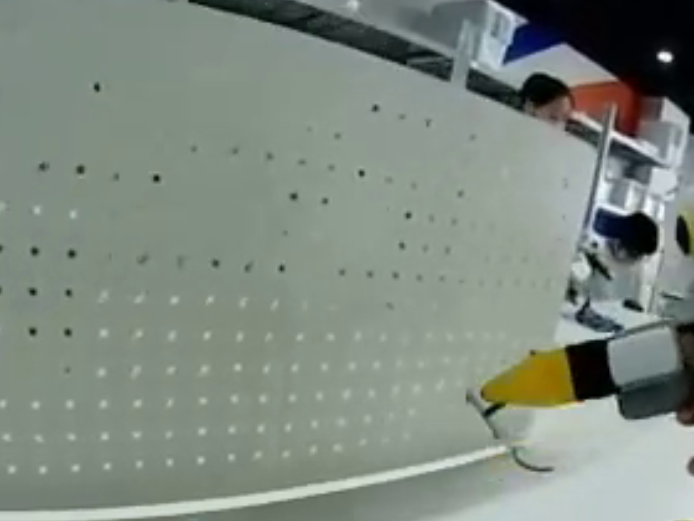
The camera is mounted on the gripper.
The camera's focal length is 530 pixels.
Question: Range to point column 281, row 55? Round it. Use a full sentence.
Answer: The distance between the lens and point column 281, row 55 is 35 cm.

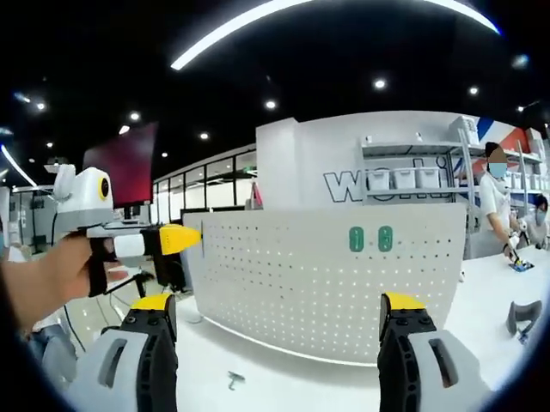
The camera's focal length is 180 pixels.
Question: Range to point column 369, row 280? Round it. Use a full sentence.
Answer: The distance between the lens and point column 369, row 280 is 28 cm.

